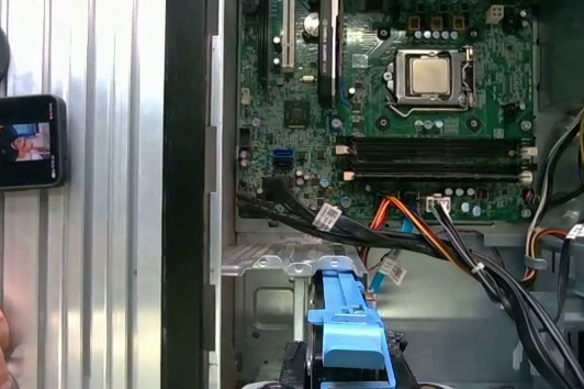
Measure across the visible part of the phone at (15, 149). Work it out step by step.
True span ≈ 7.8 cm
Edges: (14, 97), (17, 188)
Span in the image = sqrt((17 - 14)^2 + (188 - 97)^2) = 91 px
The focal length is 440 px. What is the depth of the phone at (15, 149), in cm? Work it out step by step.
Distance from the camera = focal length * true span / span in the image = 440 * 7.8 / 91 = 37.7 cm
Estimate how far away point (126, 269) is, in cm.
37.7
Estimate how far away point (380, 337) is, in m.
0.122
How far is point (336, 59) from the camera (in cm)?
29.4
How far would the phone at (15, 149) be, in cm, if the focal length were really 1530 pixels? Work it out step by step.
Distance from the camera = focal length * true span / span in the image = 1530 * 7.8 / 91 = 131.1 cm
